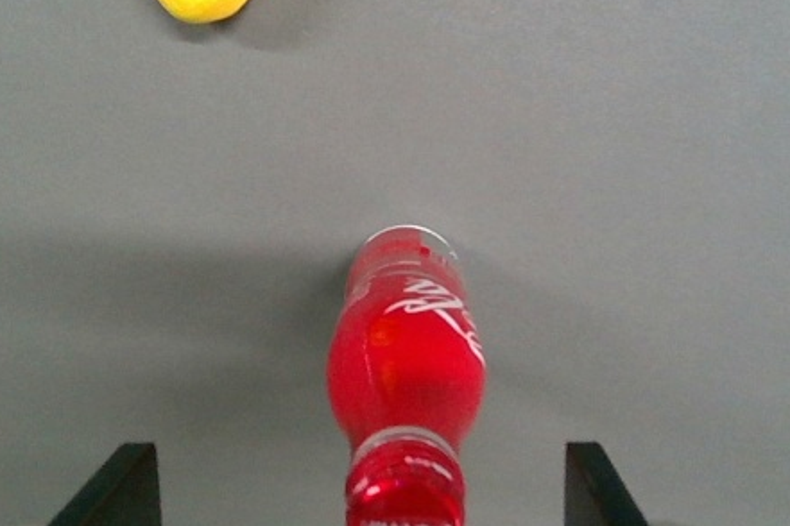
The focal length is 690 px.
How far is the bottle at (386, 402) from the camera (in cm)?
20.4
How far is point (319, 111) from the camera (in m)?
0.310
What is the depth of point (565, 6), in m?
0.302
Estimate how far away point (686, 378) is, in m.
0.342
